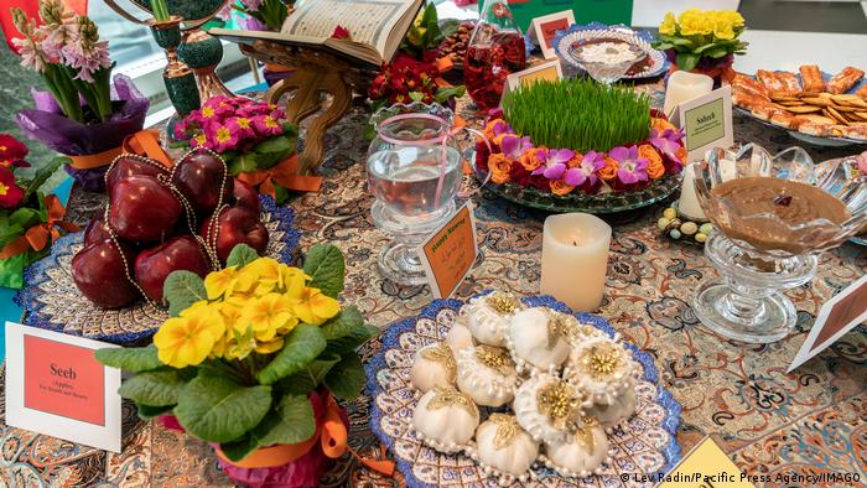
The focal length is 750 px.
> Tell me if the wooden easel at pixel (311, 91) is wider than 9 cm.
yep
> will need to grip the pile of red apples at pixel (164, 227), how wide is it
20.1 cm
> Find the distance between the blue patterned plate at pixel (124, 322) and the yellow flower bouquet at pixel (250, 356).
23.3 cm
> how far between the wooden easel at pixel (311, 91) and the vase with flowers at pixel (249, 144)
18.0 cm
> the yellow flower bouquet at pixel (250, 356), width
20.0 cm
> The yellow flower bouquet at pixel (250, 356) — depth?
58.1 cm
